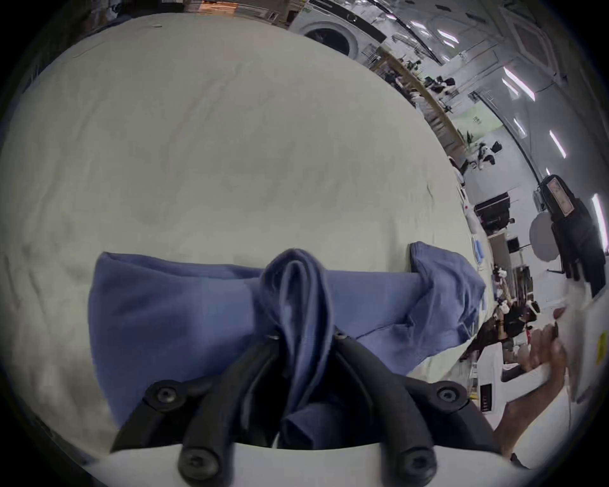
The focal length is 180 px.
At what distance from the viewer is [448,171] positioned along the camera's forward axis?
556mm

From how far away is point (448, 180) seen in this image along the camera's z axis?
48.6cm

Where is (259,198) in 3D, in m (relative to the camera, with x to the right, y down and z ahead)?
(-0.034, -0.034, 0.130)

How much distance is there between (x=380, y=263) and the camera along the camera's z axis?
17.9 cm

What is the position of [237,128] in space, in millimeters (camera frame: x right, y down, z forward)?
(-61, -104, 133)

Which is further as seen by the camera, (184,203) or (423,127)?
(423,127)

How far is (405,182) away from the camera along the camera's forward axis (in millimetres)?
263

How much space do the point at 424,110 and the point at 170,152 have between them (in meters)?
5.14

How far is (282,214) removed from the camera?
0.14m

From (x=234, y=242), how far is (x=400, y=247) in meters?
0.19

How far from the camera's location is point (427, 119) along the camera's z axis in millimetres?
3116

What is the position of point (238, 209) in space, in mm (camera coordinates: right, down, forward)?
(-47, -25, 120)

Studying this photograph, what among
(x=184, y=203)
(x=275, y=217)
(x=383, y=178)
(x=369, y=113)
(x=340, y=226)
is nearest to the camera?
(x=184, y=203)

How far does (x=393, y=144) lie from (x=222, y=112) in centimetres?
30.5

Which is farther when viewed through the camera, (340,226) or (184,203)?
(340,226)

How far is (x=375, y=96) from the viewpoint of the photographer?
0.37 m

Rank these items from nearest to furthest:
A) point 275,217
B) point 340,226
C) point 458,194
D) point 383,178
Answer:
1. point 275,217
2. point 340,226
3. point 383,178
4. point 458,194

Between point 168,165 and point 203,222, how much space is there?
0.05 m

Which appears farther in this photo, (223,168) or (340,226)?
(340,226)

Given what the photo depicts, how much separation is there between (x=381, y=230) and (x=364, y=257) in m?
0.05

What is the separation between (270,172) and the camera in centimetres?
13.9

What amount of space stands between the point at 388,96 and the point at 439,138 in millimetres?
4692

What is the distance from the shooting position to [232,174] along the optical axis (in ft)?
0.40
